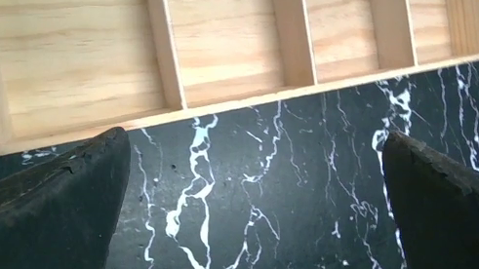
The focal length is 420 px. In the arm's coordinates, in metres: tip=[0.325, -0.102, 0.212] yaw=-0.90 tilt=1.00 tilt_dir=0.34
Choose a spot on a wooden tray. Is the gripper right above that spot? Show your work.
Wooden tray: pixel (136, 35)
Going straight down, the gripper lands at: (158, 122)
Error right in the image: about -0.007 m
Error up in the image: about 0.065 m
Image right, in the arm's axes = (cos(yaw), sin(yaw)) = (cos(-0.90), sin(-0.90)) = (0.622, -0.783)
Image up, in the arm's axes = (-sin(yaw), cos(yaw)) = (0.783, 0.622)
Move = error right * image right + error up * image up = -0.007 * (0.622, -0.783) + 0.065 * (0.783, 0.622) = (0.047, 0.046) m
Target = tip + move = (0.325, -0.102) + (0.047, 0.046) = (0.372, -0.056) m
Length of the move = sqrt(0.047^2 + 0.046^2) = 0.066 m
Lined up (within 0.02 m)? 0.066 >= 0.02, so no
